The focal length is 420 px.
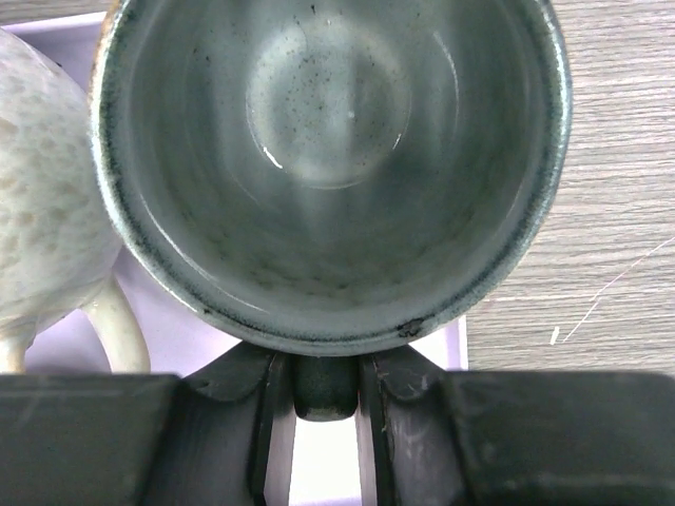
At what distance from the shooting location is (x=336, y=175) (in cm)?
12.3

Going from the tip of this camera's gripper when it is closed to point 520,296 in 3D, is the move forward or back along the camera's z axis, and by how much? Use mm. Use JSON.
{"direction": "forward", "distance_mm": 27}

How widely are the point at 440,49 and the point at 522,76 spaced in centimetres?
2.9

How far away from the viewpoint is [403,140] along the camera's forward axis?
119 millimetres

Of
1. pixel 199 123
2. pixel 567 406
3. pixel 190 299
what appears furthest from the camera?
pixel 199 123

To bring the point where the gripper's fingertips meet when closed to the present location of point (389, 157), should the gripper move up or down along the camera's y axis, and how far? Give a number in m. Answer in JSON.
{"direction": "up", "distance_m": 0.047}

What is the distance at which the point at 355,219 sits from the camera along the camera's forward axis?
11.8 cm

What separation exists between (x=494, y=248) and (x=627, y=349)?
151 mm

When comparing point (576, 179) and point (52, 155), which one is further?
point (576, 179)

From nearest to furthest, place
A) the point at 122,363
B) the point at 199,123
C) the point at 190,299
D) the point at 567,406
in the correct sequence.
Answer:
the point at 567,406 < the point at 190,299 < the point at 199,123 < the point at 122,363

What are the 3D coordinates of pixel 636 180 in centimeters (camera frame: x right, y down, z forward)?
(12.2, -3.1, 16.5)

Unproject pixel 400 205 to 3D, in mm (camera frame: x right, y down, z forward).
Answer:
(19, -15, 115)

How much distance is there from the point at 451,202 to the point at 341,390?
0.178ft

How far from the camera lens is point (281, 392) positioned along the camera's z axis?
3.16 inches

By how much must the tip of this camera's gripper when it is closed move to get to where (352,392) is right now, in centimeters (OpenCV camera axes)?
(0.8, 1.7, -4.3)

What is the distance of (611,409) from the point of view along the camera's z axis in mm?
32

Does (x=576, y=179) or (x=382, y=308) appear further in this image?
(x=576, y=179)

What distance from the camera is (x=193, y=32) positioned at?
9.0 centimetres

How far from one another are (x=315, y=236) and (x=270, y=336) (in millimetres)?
39

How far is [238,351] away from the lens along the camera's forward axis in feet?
0.31

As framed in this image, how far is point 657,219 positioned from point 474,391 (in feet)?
0.61

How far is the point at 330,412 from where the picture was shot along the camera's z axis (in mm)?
106

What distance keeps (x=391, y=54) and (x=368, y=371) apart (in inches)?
3.23

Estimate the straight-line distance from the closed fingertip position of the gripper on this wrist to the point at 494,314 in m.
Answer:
0.08

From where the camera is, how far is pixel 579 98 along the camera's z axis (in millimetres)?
156

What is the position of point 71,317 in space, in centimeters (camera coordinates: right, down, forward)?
(-10.9, 2.5, 17.2)

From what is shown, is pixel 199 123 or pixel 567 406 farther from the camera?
pixel 199 123
